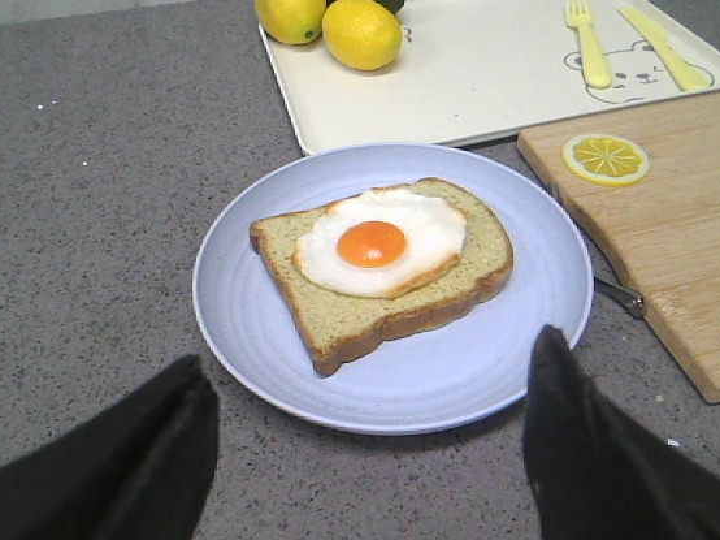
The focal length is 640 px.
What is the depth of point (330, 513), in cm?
29.3
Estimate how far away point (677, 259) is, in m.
0.379
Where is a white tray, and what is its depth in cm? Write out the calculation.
Position in the image: (482, 70)
Edges: (285, 100), (671, 18)
Apparent size = √((671 − 285)² + (100 − 18)²) = 395 px
True size ≈ 37.9 cm
Distance = focal length × true size ÷ apparent size = 640 × 37.9 ÷ 395 = 61.4 cm
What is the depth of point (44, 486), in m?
0.070
